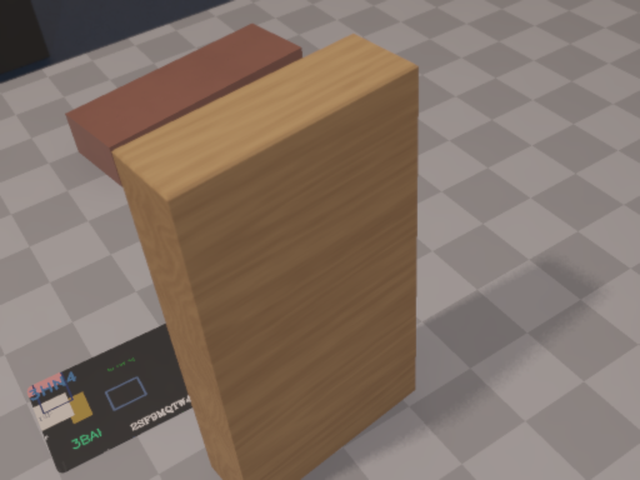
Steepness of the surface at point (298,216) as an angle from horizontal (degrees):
90°
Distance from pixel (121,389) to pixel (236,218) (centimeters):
17.7cm
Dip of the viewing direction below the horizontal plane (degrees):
43°
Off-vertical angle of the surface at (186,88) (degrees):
90°
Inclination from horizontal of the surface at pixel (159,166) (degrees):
0°
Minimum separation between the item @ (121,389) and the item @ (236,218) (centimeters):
2.8cm
